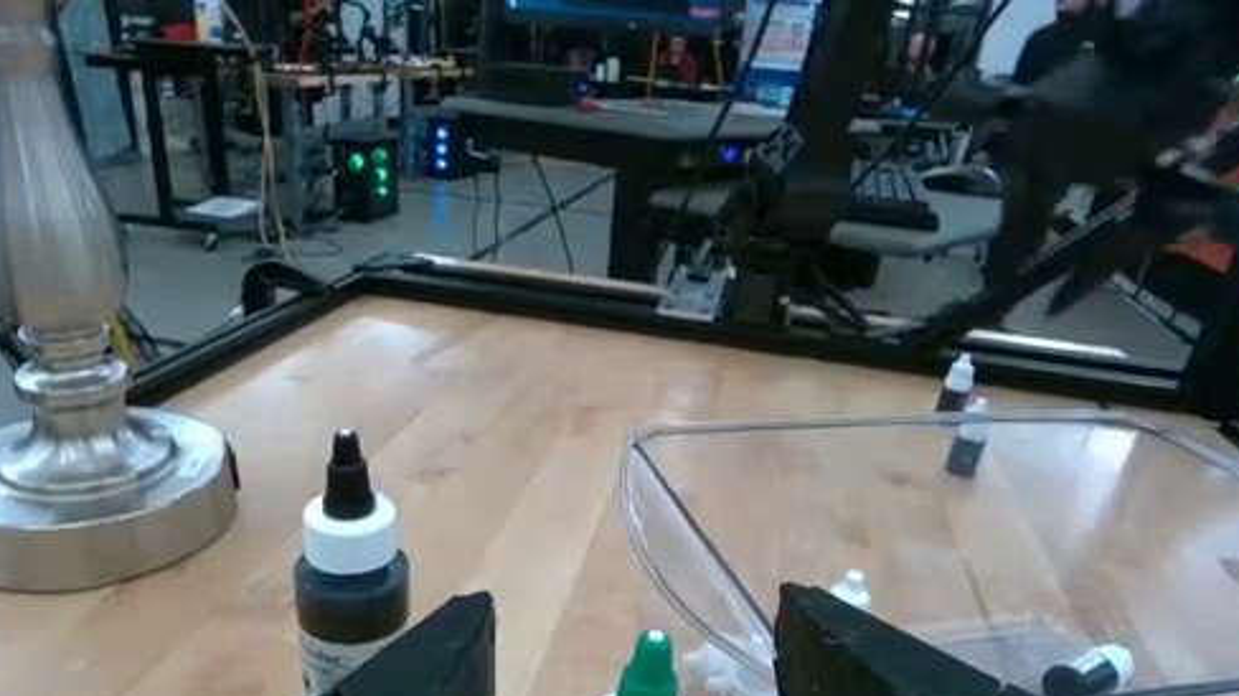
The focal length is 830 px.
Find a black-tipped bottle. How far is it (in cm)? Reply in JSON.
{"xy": [351, 575], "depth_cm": 23.9}
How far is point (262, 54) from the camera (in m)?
3.333
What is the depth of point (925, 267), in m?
0.945
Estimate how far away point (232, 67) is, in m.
3.491
